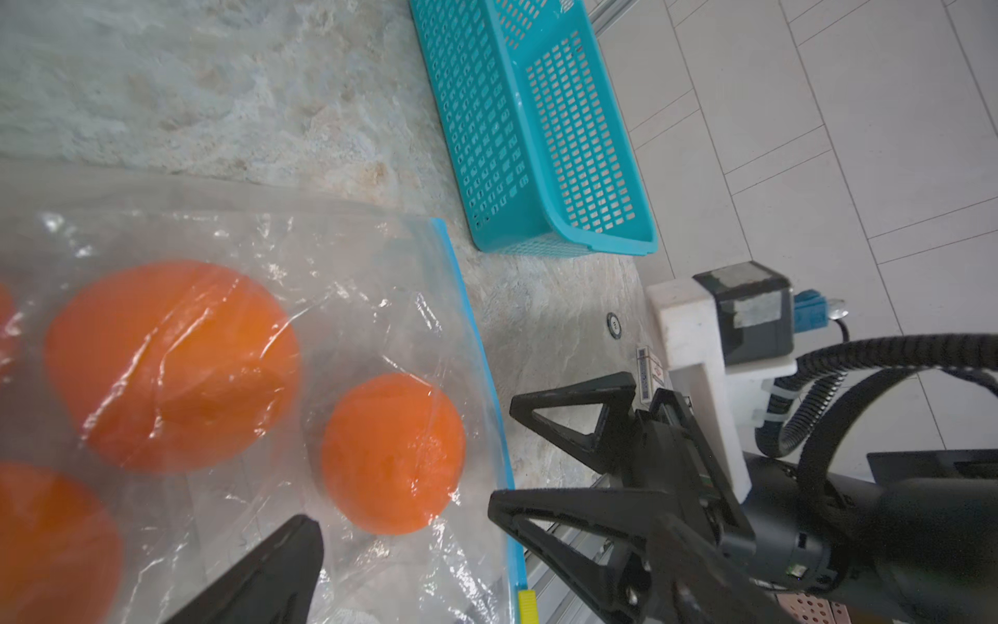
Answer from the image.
am i left of the orange at (379,419) Nope
Compute the distance along the gripper's forward axis from the finger tips to the orange at (379,419). Use inches. No need to be exact. 3in
